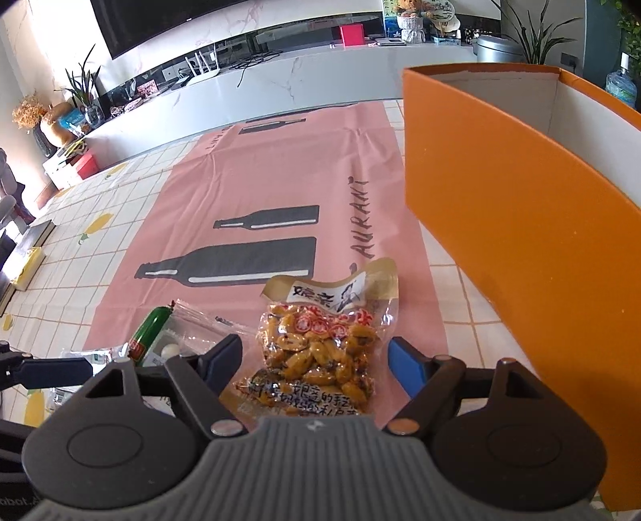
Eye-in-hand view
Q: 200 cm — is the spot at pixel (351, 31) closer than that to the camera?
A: Yep
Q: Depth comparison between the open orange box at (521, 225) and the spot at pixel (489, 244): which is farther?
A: The spot at pixel (489, 244)
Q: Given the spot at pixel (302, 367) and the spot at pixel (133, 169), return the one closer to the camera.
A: The spot at pixel (302, 367)
